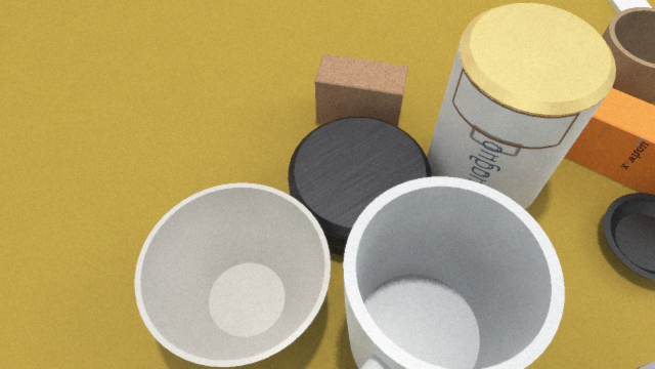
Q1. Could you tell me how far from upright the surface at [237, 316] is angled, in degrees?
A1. 90°.

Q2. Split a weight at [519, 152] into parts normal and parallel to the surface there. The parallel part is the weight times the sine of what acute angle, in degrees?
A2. 90°.

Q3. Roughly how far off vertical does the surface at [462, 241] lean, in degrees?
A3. 3°.

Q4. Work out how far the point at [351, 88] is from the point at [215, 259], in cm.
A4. 13.4 centimetres.

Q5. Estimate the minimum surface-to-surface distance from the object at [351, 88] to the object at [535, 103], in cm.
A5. 2.5 centimetres.

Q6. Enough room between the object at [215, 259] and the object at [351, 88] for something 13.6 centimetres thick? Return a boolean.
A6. False

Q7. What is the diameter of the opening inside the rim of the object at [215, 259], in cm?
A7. 9.0 centimetres.

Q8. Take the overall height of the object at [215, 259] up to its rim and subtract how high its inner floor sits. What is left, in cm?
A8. 4.9 centimetres.

